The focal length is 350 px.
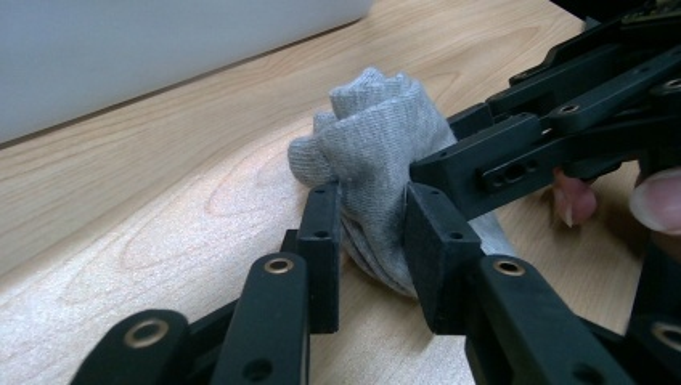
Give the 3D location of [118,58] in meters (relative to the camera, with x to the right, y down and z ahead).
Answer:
(-0.075, -0.045, 0.117)

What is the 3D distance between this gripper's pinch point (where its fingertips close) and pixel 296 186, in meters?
0.035

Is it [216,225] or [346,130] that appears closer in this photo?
[346,130]

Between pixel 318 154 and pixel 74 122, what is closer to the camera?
pixel 318 154

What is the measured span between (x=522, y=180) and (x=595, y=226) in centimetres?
10.5

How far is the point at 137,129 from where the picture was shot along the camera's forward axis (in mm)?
130

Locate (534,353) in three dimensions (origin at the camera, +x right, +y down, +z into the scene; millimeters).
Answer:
(26, 22, 47)

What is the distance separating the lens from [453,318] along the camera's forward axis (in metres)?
0.074

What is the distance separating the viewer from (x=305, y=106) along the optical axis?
162mm

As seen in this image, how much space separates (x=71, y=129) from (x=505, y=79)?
237 mm

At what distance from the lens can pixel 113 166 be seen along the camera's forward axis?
4.69 inches

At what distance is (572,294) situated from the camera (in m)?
0.140

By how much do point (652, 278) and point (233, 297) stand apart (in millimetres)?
180

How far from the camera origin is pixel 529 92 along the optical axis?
127mm

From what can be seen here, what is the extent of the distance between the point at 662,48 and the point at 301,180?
0.418 feet

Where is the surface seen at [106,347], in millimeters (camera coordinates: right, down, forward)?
(-32, 21, 48)

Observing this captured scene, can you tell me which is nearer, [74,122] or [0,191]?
[0,191]

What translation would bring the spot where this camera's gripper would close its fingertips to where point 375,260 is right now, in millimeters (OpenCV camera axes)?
(0, 12, -13)

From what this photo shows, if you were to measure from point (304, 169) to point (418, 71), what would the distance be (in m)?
0.139

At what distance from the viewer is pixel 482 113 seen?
0.130 meters

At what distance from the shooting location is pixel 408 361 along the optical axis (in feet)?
0.352

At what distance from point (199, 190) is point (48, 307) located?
5.2 cm

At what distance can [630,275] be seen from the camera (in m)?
0.155

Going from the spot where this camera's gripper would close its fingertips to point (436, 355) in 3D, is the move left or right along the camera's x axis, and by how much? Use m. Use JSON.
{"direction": "right", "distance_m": 0.021}

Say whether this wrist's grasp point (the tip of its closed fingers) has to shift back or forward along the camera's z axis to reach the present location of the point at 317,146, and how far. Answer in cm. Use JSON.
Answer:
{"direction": "back", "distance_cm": 2.0}
